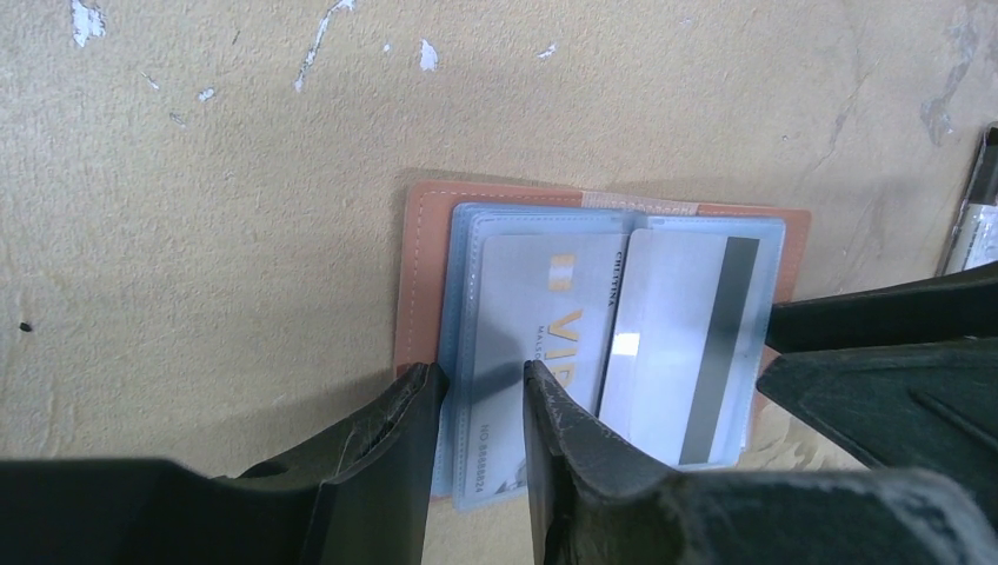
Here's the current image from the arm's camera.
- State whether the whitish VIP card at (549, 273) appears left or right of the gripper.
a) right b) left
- a
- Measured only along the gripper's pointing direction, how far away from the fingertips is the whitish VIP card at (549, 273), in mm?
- 24 mm
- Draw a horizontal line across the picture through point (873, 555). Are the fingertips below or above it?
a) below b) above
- b
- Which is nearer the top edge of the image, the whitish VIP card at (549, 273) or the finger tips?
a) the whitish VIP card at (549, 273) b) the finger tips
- a
